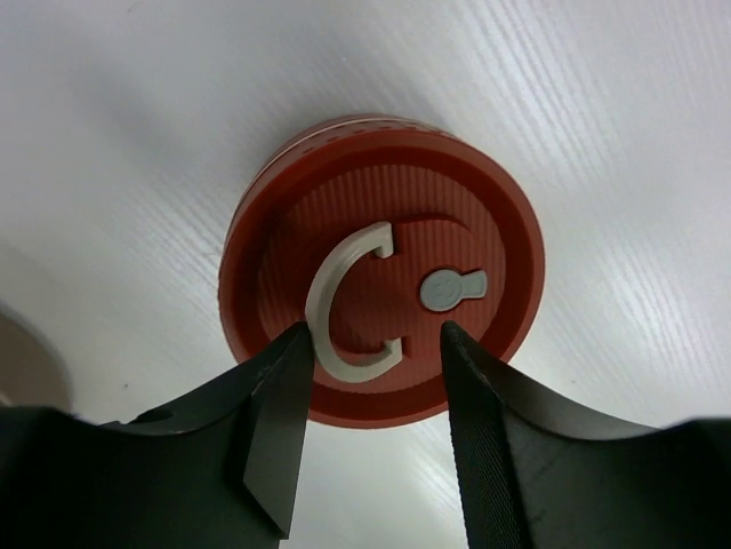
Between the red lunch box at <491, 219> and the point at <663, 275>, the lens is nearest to the red lunch box at <491, 219>.
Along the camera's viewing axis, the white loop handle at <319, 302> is 0.145 meters out.
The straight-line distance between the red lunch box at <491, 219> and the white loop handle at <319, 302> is 0.065 meters.
